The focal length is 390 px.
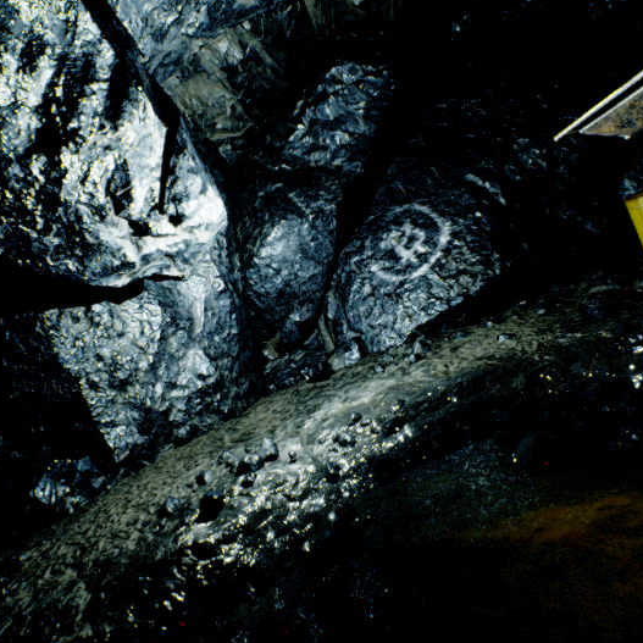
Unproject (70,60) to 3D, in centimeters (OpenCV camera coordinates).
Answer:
(-171, -178, 255)

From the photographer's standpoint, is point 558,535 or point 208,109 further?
point 208,109

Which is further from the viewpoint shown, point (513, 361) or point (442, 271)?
point (442, 271)

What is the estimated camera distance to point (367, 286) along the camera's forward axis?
8640mm

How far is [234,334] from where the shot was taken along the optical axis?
7920 millimetres

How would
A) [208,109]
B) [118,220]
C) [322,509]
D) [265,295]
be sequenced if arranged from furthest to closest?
1. [265,295]
2. [208,109]
3. [322,509]
4. [118,220]

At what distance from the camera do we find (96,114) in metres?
2.90

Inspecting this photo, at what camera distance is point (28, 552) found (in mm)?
4418

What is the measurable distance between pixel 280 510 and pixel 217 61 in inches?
265

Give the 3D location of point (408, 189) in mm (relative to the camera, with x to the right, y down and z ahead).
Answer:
(1936, -2968, 8664)

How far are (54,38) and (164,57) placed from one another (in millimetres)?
3051

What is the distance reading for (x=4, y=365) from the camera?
516cm

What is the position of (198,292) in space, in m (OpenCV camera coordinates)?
(-2.35, -0.57, 7.36)

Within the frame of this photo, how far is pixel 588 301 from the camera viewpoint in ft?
20.1

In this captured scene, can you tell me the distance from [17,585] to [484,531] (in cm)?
437

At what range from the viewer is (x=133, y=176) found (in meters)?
3.49

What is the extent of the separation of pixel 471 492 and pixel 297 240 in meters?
6.12

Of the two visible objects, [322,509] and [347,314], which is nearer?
[322,509]

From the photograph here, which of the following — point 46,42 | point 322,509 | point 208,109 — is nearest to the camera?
point 46,42

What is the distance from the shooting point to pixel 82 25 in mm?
2522

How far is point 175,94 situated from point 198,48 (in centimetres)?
110

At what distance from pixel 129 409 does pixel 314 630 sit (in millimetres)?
4550

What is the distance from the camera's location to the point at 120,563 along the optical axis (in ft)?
12.1
